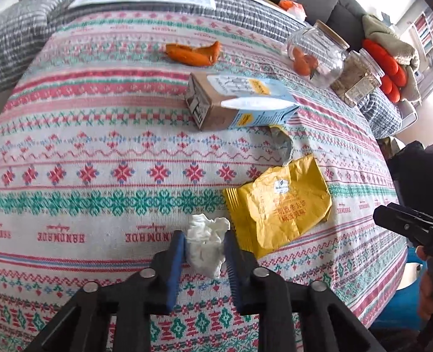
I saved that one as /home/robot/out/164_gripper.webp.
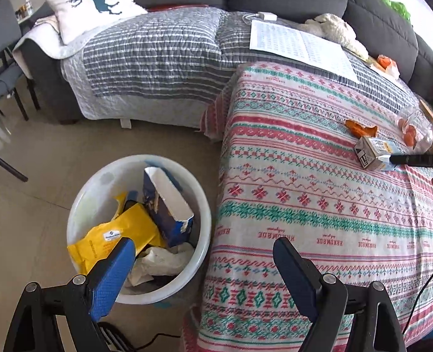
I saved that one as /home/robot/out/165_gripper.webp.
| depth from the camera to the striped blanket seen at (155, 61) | 16.8 inches |
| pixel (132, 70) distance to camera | 17.6 inches |
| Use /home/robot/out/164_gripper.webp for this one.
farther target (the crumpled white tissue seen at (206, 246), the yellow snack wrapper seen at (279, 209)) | The yellow snack wrapper |
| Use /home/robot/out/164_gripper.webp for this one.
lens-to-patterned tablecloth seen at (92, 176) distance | 4.9 inches |
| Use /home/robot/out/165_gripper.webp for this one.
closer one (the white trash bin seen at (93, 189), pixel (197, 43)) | The white trash bin seen at (93, 189) |
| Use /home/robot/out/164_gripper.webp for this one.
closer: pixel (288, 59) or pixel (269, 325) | Pixel (269, 325) |
